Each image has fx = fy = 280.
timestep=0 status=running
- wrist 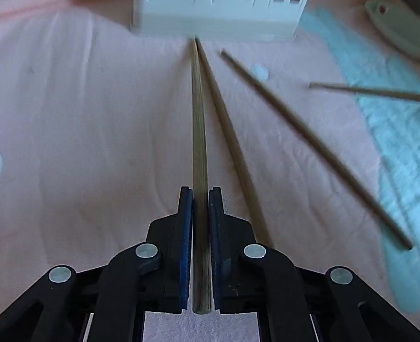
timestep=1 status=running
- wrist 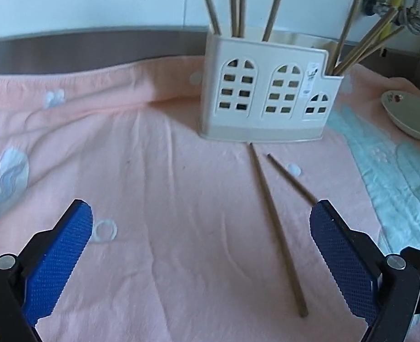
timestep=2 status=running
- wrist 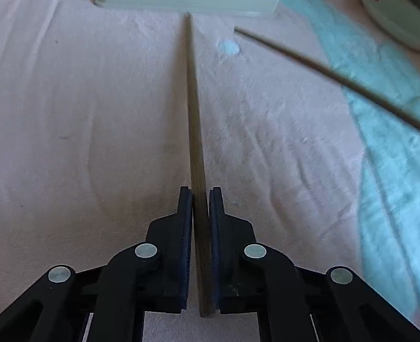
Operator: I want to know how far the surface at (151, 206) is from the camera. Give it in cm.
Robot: Roughly 13.4 cm
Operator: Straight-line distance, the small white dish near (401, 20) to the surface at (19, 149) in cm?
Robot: Roughly 57.7 cm
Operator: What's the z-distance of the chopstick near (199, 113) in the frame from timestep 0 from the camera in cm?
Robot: Roughly 19.1 cm
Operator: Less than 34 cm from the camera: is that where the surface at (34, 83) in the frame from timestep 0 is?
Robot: Yes
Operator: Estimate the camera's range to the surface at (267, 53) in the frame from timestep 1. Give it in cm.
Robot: Roughly 29.9 cm
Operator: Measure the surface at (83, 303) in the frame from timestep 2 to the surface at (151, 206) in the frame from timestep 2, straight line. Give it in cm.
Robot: Roughly 6.9 cm
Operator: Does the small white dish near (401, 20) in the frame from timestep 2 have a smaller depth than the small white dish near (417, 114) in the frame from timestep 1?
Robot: Yes
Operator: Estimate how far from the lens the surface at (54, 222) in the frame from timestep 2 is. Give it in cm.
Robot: Roughly 11.8 cm
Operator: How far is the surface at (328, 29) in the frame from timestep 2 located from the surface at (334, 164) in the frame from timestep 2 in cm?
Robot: Roughly 20.4 cm
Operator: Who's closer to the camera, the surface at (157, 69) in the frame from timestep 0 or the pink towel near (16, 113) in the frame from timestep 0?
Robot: The pink towel near (16, 113) in the frame from timestep 0
